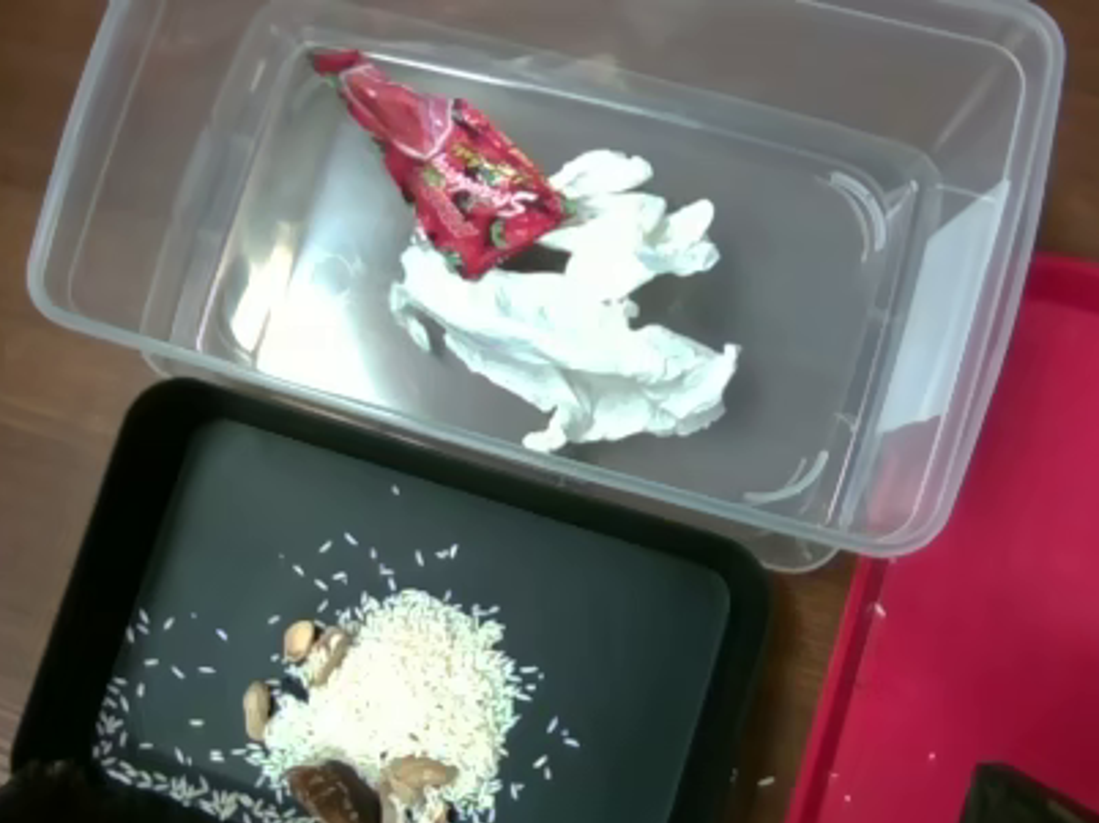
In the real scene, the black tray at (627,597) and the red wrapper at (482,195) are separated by 0.177 meters, point to point.
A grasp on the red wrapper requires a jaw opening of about 0.046 meters.
